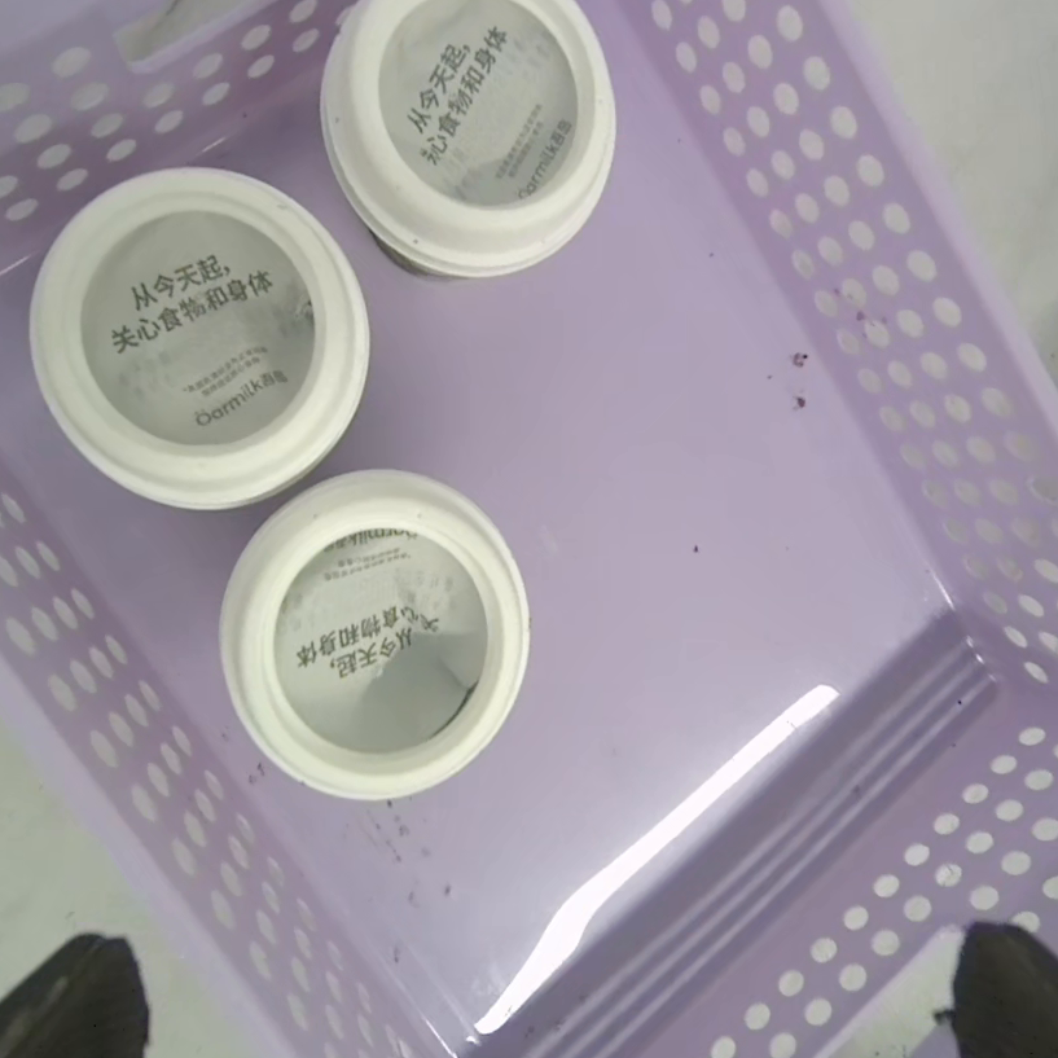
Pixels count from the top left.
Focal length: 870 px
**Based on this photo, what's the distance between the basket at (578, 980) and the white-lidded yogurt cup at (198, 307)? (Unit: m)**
0.232 m

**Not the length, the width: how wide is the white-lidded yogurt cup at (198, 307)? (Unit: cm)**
7.1 cm

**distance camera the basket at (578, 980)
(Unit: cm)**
28.7 cm

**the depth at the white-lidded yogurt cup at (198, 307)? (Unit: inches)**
7.4 in

